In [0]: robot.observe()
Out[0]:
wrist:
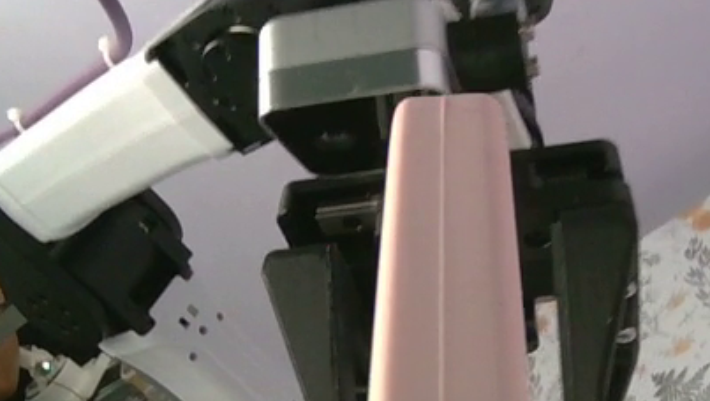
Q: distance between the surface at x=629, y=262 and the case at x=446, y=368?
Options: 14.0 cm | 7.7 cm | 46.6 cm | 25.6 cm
14.0 cm
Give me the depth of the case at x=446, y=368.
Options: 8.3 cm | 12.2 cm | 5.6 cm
5.6 cm
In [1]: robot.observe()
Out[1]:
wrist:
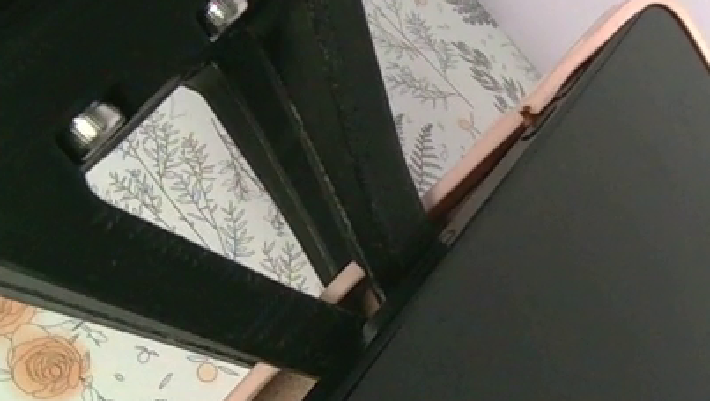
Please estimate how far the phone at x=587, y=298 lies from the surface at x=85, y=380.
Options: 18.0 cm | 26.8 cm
26.8 cm
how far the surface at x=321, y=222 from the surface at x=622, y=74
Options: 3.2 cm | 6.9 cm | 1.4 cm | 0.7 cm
6.9 cm
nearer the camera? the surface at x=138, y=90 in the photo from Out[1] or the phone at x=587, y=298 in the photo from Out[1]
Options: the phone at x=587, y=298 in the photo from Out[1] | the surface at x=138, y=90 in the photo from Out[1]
the surface at x=138, y=90 in the photo from Out[1]
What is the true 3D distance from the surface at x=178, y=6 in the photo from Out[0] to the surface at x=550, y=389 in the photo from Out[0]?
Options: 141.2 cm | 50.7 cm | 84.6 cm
50.7 cm
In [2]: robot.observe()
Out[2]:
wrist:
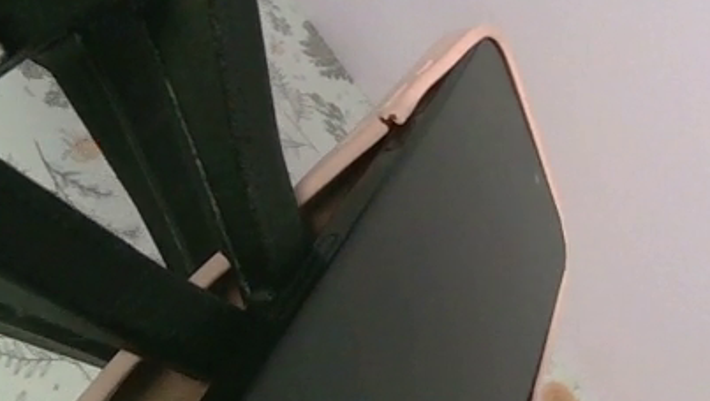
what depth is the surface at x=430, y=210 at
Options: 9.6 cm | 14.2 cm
14.2 cm
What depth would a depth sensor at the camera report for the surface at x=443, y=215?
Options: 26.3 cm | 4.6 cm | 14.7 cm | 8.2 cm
14.7 cm
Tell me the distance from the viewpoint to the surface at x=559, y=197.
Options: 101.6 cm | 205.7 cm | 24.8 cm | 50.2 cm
50.2 cm
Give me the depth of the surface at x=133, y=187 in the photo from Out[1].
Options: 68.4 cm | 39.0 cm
39.0 cm
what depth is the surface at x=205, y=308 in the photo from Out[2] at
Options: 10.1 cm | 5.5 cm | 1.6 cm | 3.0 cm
10.1 cm
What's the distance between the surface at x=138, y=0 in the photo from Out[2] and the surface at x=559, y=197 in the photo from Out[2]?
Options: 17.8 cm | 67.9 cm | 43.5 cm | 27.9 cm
43.5 cm
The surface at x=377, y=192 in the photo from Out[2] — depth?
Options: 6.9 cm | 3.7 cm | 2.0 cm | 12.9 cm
12.9 cm
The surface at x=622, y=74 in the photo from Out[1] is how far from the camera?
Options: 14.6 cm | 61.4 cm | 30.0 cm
14.6 cm
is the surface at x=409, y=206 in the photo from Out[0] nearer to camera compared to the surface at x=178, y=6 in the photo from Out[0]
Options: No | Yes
Yes
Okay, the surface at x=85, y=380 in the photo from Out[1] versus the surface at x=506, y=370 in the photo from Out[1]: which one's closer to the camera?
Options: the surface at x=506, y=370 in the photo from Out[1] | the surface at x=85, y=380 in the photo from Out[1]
the surface at x=506, y=370 in the photo from Out[1]
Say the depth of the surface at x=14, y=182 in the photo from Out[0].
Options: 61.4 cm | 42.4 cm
42.4 cm
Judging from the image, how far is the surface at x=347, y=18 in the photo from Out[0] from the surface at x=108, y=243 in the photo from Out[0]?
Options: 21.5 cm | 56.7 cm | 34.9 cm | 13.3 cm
34.9 cm
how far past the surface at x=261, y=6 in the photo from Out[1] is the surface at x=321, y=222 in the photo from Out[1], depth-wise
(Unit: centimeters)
2.3 cm
